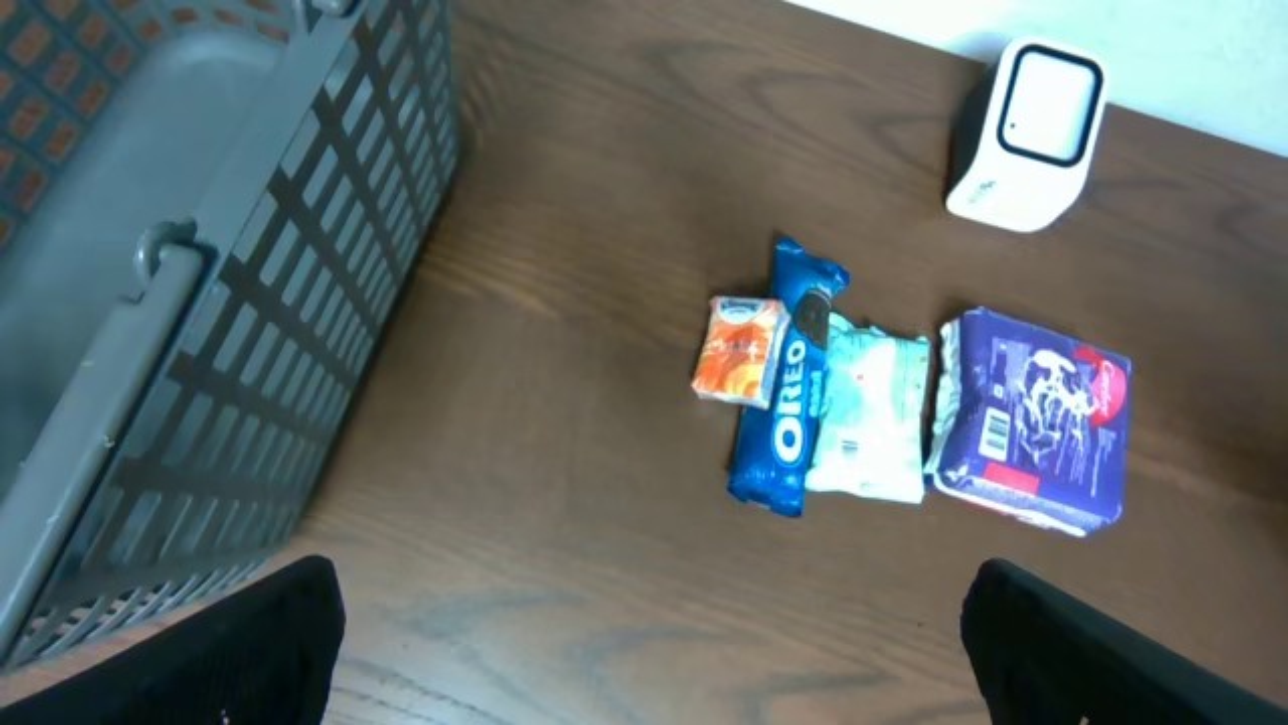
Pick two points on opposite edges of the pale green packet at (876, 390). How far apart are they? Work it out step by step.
True span ≈ 11.5 cm
Opposite edges: (863, 497), (884, 333)
Apparent span = √((884 − 863)² + (497 − 333)²) = 165 px
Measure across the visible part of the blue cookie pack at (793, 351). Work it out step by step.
True span ≈ 18.6 cm
Opposite edges: (763, 504), (813, 255)
Apparent span = √((813 − 763)² + (504 − 255)²) = 254 px
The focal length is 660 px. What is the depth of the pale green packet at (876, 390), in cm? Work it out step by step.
Distance from the camera = focal length × true span / apparent span = 660 × 11.5 / 165 = 46.0 cm
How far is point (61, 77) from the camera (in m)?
0.408
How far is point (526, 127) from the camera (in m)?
0.514
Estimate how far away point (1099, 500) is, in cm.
42.6
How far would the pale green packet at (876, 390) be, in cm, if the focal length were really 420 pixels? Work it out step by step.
Distance from the camera = focal length × true span / apparent span = 420 × 11.5 / 165 = 29.3 cm
